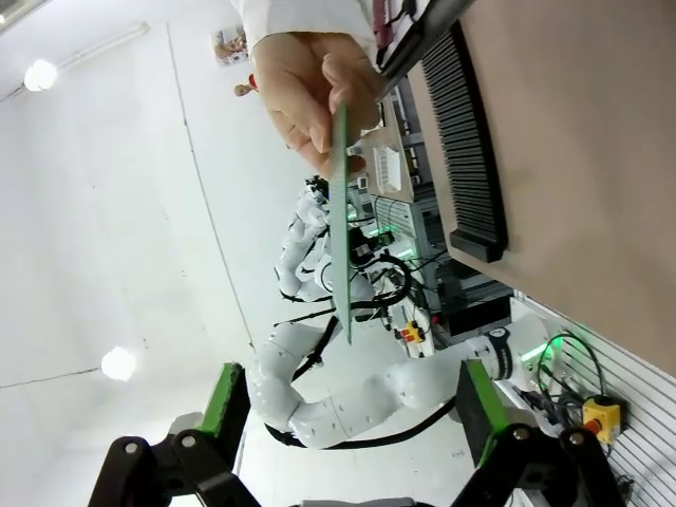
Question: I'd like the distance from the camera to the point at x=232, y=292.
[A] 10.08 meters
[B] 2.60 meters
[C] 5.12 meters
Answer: C

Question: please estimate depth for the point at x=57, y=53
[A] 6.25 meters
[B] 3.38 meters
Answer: B

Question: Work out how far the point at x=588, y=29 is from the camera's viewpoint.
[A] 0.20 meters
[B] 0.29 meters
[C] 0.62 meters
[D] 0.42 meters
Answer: B

